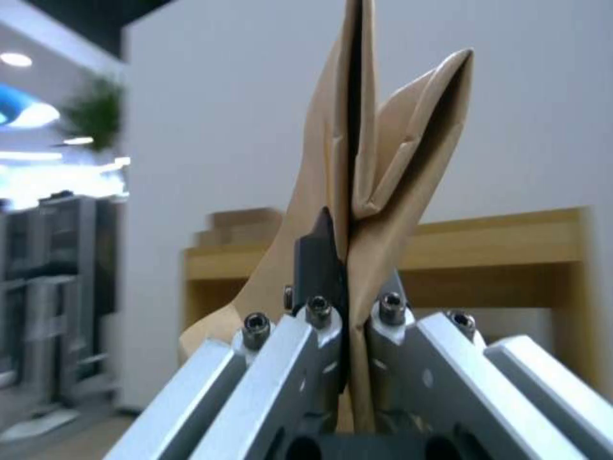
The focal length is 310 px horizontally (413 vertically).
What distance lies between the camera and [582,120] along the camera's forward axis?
1.167 meters

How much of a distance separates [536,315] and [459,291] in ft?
1.032

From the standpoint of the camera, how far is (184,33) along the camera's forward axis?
2042mm

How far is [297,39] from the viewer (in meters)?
1.669

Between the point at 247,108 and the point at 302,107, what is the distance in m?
0.359

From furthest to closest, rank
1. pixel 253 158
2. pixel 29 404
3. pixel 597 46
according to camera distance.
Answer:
1. pixel 29 404
2. pixel 253 158
3. pixel 597 46

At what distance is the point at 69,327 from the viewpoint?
2.349 metres

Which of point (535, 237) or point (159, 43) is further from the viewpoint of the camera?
point (159, 43)

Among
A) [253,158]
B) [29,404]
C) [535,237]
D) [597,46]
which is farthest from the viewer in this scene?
[29,404]

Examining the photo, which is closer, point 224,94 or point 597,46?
point 597,46

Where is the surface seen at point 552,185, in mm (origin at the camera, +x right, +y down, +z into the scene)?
(949, -130, 1197)

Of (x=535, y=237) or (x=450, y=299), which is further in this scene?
(x=450, y=299)

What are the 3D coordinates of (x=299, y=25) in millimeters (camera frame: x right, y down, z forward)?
(-42, -822, 1664)

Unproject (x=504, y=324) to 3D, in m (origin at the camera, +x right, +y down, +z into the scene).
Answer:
(0.788, 0.283, 1.241)

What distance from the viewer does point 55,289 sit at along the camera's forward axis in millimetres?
2317

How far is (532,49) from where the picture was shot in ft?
4.085

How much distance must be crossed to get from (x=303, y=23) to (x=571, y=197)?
134.3 centimetres

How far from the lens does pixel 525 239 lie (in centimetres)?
83.4

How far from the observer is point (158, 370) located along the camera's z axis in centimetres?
200.7

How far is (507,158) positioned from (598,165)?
0.284 meters

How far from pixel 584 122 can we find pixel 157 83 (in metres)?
2.341

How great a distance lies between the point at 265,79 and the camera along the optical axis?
1753 millimetres

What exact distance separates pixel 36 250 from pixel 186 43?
2.560 metres
